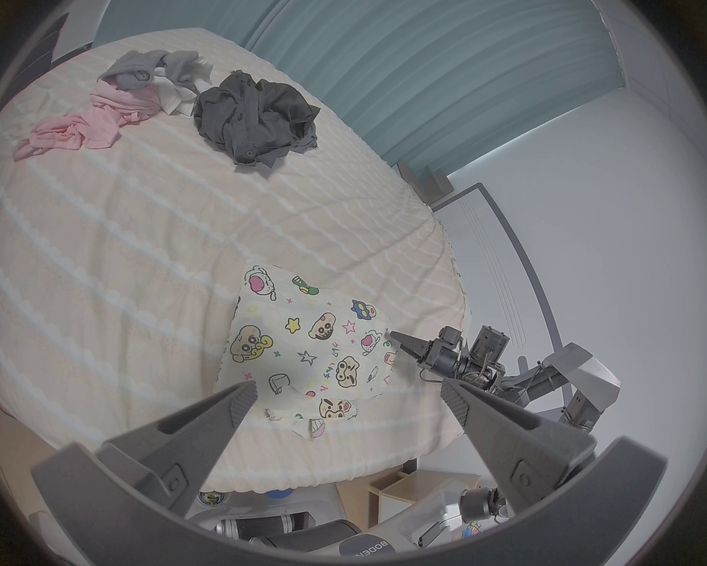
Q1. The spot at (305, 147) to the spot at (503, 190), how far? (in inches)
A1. About 51 in

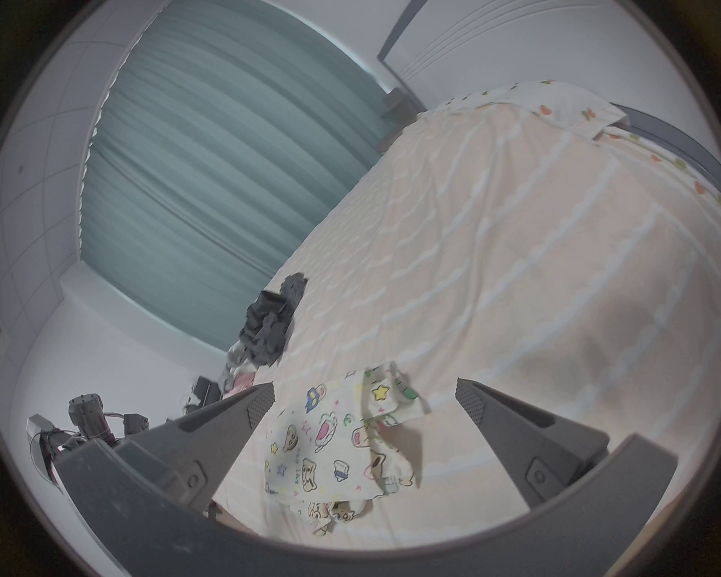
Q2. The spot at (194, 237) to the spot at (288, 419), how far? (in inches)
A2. About 73 in

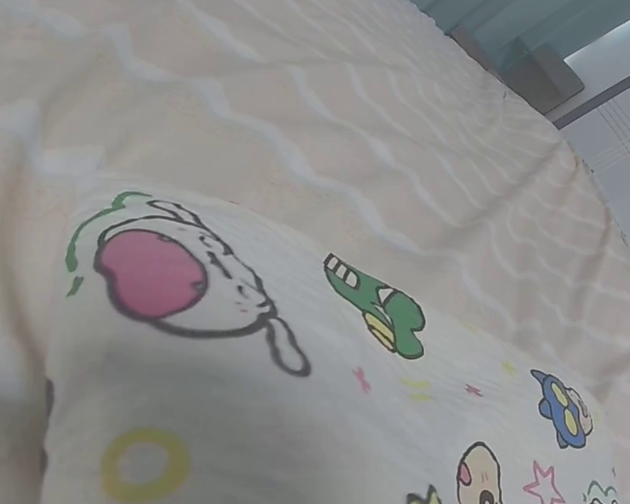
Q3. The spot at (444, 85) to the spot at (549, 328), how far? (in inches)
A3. About 17 in

